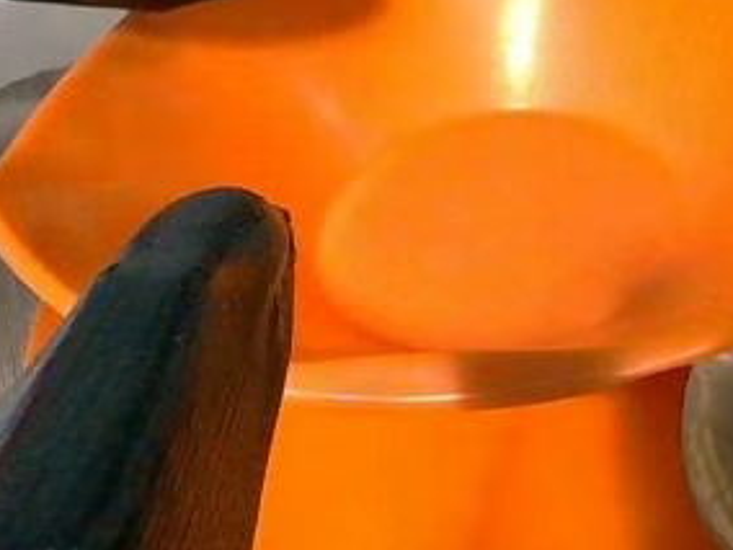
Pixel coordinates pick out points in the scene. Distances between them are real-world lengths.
spatial distance point x=700, y=481 to point x=367, y=179:
5.1 inches
est. distance point x=664, y=135 to point x=205, y=249:
7.8 inches
closest between point x=205, y=249 and point x=700, y=481:
point x=205, y=249
camera range to point x=664, y=135:
10.2 inches
point x=29, y=321 depth:
11.4 inches
point x=367, y=179 z-depth:
11.0 inches
shallower of point x=432, y=32 and point x=429, y=331:
point x=429, y=331
